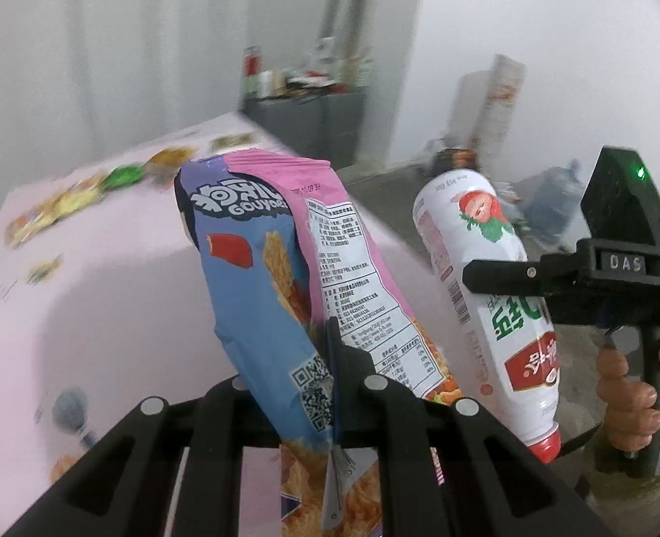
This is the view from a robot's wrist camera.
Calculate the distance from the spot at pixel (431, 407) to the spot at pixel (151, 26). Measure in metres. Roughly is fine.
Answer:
~1.08 m
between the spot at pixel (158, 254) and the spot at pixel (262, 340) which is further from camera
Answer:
The spot at pixel (158, 254), I'd say.
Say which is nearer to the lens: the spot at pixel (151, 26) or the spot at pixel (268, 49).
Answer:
The spot at pixel (151, 26) is the nearer one.
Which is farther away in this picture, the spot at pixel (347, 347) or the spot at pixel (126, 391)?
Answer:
The spot at pixel (126, 391) is farther.
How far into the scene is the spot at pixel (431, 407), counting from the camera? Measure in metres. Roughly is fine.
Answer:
I'd estimate 0.07 m.
